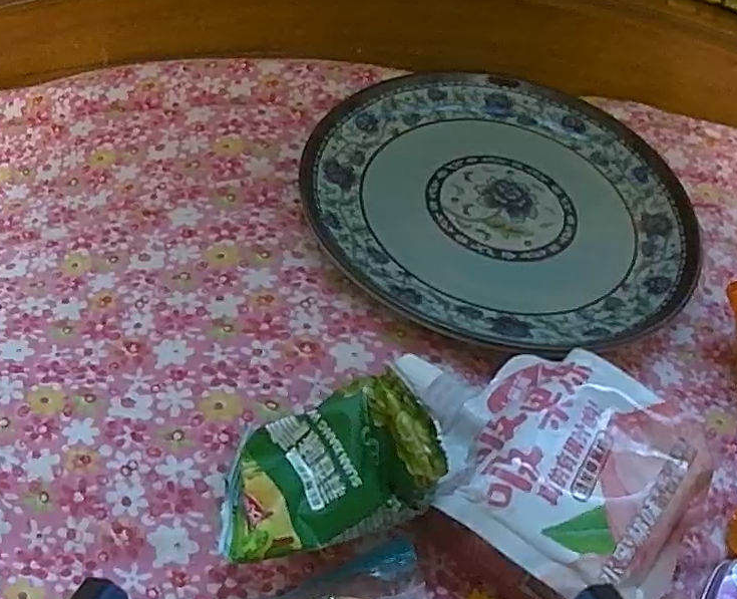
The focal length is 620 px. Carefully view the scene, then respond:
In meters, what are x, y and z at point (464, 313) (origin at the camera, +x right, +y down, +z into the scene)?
(0.035, 0.005, 0.224)

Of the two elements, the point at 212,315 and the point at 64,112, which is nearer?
the point at 212,315

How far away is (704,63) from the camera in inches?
11.66

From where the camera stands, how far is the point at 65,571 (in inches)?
5.90

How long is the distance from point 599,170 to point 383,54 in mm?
122

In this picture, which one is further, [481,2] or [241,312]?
[481,2]

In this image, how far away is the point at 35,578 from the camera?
0.146 metres

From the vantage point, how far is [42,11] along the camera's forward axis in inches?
10.53

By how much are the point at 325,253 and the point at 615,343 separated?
11.4 cm

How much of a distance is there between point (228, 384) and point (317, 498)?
66mm

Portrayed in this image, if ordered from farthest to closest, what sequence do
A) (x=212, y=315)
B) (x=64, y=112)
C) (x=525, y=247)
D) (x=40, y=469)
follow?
(x=64, y=112) > (x=525, y=247) > (x=212, y=315) > (x=40, y=469)

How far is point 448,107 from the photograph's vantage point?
30.5 centimetres

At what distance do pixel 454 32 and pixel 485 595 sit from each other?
0.855 feet

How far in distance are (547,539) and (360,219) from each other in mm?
155

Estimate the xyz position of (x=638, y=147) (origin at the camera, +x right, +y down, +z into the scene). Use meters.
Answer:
(0.134, -0.081, 0.283)

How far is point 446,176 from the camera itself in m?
0.277

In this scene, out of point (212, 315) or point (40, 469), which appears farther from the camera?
point (212, 315)

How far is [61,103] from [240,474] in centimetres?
23.2

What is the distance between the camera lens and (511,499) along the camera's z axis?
0.147 m

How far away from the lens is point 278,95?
291mm

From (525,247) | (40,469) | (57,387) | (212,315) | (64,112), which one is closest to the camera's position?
(40,469)

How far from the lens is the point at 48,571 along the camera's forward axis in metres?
0.149

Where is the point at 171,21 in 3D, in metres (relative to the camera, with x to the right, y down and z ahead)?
(-0.097, -0.147, 0.282)
